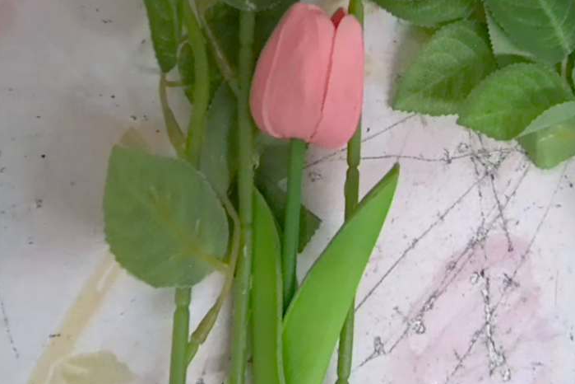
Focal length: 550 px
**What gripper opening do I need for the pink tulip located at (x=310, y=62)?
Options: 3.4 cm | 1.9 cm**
3.4 cm

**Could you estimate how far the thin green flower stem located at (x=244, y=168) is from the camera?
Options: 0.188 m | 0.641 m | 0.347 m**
0.188 m

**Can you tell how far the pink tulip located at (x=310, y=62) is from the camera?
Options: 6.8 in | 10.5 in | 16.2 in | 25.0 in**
6.8 in

